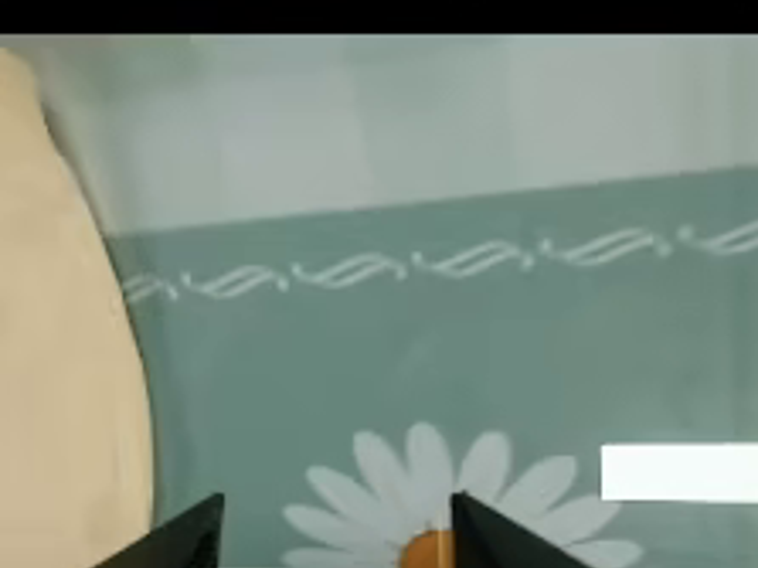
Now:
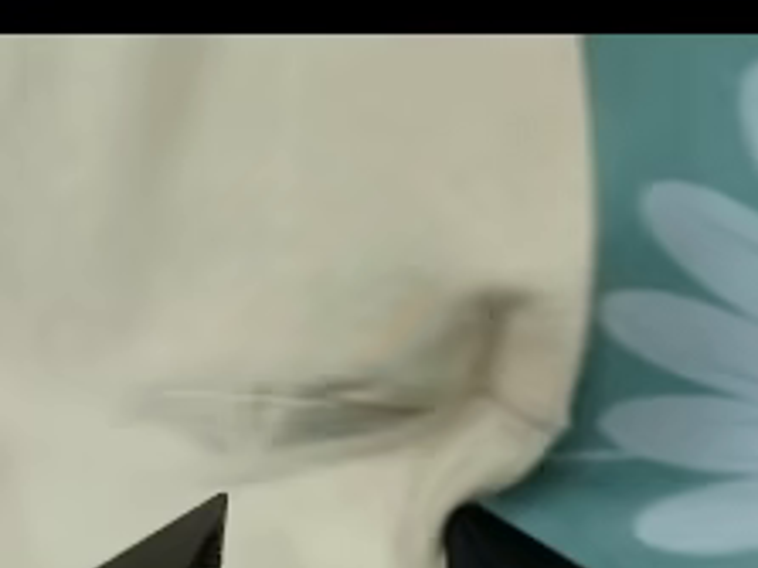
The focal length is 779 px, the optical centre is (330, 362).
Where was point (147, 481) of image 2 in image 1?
[36, 562]
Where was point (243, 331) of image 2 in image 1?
[112, 489]
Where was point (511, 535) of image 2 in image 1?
on the gripper
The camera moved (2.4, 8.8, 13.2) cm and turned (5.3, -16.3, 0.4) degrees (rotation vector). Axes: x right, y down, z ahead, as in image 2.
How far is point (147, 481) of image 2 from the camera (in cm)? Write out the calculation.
In image 1: (36, 562)
Lens distortion: small
With the camera's turn undone = (36, 562) rotated by (-5.3, 16.3, -0.4) degrees = (268, 627)
Shift in y = 627 - 481 = 146 px
Pixels from centre = 627 - 362 = 265 px
Depth = (focal length * move down - pixels from centre * move ahead) / shift = (779 * 8.8 - 265 * 13.2) / 146 = (6855.2 - 3498) / 146 = 3357.2 / 146 = 23.0 cm
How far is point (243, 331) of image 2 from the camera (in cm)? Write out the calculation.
In image 1: (112, 489)
Lens distortion: small
With the camera's turn undone = (112, 489) rotated by (-5.3, 16.3, -0.4) degrees = (338, 559)
Shift in y = 559 - 331 = 228 px
Pixels from centre = 559 - 362 = 197 px
Depth = (focal length * move down - pixels from centre * move ahead) / shift = (779 * 8.8 - 197 * 13.2) / 228 = (6855.2 - 2600.4) / 228 = 4254.8 / 228 = 18.7 cm
